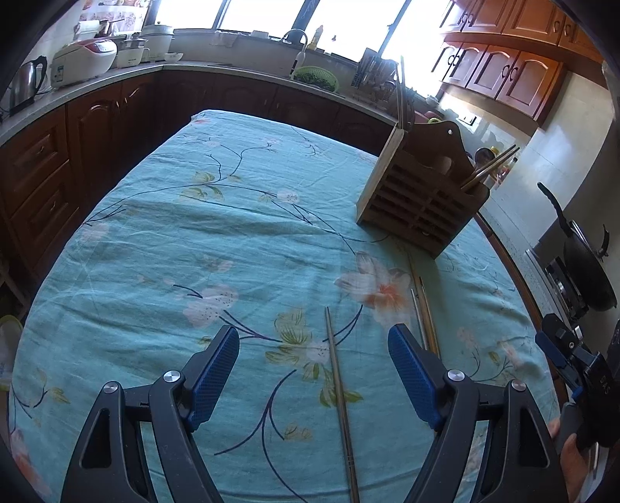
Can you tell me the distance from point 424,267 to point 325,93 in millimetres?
1138

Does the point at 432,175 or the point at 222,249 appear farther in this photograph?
the point at 432,175

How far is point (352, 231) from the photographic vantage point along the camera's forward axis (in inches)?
11.50

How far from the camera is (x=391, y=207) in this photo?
0.287 meters

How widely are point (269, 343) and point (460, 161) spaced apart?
337mm

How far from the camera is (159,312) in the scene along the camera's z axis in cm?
14.2

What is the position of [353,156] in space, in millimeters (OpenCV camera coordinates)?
(87, -240, 488)

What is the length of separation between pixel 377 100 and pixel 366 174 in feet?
4.377

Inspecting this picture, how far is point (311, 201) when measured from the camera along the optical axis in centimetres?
30.5

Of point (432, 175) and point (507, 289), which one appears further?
point (507, 289)

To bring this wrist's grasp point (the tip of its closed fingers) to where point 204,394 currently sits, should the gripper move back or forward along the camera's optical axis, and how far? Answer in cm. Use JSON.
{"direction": "back", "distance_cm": 6.2}

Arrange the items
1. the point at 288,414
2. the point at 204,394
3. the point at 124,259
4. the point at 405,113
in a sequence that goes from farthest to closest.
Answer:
the point at 405,113
the point at 124,259
the point at 288,414
the point at 204,394

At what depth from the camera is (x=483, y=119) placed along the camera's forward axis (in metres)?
1.077

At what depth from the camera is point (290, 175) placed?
333 millimetres

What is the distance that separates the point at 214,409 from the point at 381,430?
0.393 ft

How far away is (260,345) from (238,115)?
19.98 inches

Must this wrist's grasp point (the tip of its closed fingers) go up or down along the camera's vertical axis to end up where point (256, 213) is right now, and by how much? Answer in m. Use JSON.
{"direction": "up", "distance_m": 0.090}

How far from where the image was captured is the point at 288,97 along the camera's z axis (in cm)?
101.5

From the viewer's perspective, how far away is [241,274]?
0.193m

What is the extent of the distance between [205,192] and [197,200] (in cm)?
2.0

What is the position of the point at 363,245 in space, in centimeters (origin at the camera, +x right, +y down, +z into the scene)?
(5.9, -2.3, 28.2)

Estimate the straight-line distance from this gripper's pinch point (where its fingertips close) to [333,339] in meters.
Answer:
0.061

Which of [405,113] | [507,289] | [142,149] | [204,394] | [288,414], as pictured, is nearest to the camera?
[204,394]

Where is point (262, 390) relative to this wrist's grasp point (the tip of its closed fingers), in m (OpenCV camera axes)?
(-0.033, 0.047, 0.007)

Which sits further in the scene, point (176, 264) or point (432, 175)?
point (432, 175)

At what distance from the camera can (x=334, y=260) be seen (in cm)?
24.6

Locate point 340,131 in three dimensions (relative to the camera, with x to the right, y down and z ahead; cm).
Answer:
(14.6, -74.5, 117.7)
